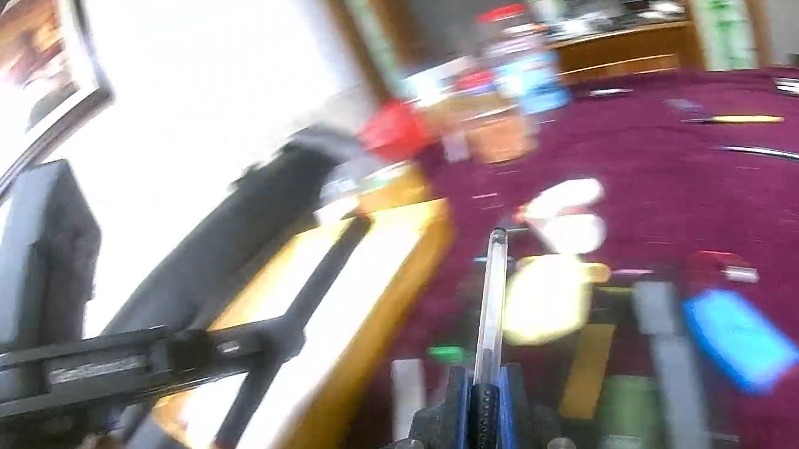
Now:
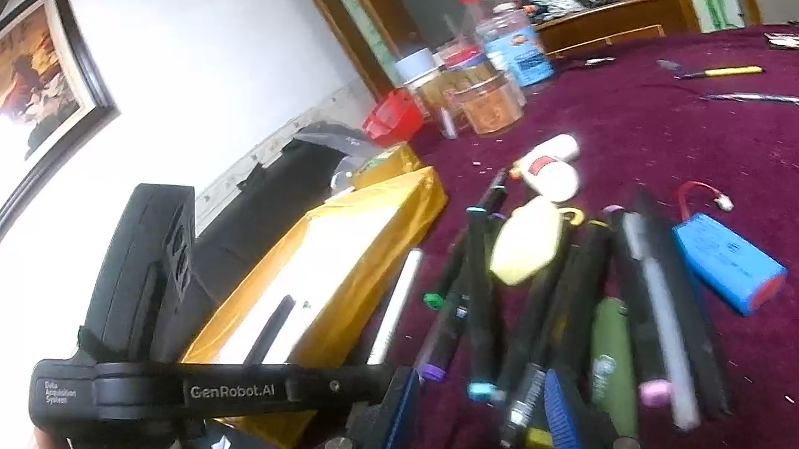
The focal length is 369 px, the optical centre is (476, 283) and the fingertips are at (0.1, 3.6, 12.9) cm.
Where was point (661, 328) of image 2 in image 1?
[680, 407]
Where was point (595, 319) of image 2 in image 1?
[617, 392]
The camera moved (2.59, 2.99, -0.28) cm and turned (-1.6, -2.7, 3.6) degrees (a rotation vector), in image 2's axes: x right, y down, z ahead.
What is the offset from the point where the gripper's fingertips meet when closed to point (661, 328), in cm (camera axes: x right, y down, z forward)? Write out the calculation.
In image 1: (680, 407)
Lens distortion: too large to triangulate
Estimated depth ≈ 15.4 cm
Right of the camera ≈ 8.5 cm
Down from the camera ≈ 2.1 cm
From the fingertips = (right, down, depth) - fingertips = (8.5, 2.1, 15.4) - (0.1, 3.6, 12.9) = (8.4, -1.5, 2.5) cm
If I closed now, would that point be between the fingertips? no
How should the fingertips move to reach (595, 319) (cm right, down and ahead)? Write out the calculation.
In image 1: (617, 392)
Lens distortion: too large to triangulate
Estimated depth ≈ 18.0 cm
Right of the camera ≈ 6.0 cm
Down from the camera ≈ 1.9 cm
From the fingertips = (right, down, depth) - fingertips = (6.0, 1.9, 18.0) - (0.1, 3.6, 12.9) = (5.9, -1.7, 5.1) cm
If I closed now, would that point be between the fingertips? no
